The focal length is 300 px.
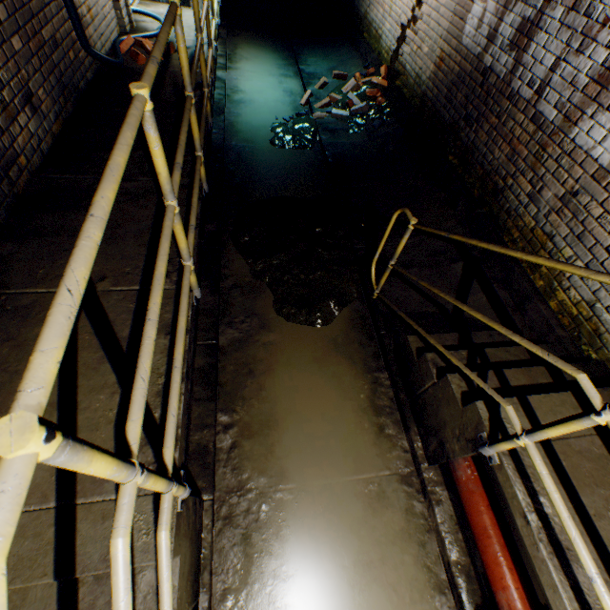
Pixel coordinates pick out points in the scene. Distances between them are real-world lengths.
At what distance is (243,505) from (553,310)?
3214mm

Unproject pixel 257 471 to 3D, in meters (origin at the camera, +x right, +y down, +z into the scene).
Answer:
(-0.38, 1.34, 2.45)

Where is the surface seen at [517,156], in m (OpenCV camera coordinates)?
(2.21, -1.55, 3.18)

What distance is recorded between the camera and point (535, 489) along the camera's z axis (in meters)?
1.70

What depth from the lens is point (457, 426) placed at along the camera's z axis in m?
2.13

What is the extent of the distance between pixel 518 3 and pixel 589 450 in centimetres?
413

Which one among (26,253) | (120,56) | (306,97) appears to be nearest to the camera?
(26,253)

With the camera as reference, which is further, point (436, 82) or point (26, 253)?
point (436, 82)

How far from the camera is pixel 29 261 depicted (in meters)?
2.13

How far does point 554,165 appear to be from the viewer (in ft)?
9.19

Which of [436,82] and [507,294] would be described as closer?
[507,294]

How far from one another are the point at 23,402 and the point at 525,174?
4.03 meters

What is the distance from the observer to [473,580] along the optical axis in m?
2.12

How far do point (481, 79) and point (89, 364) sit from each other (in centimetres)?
486

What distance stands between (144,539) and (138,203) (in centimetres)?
238

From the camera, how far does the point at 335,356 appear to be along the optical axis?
3.11m

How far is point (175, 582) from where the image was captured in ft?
4.69

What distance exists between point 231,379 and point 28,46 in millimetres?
3365

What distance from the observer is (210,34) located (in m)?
3.89

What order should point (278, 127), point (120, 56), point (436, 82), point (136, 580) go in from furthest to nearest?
point (278, 127)
point (436, 82)
point (120, 56)
point (136, 580)

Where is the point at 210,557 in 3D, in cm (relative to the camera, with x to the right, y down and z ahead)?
(-63, 168, 203)

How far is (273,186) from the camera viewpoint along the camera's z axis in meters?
4.58
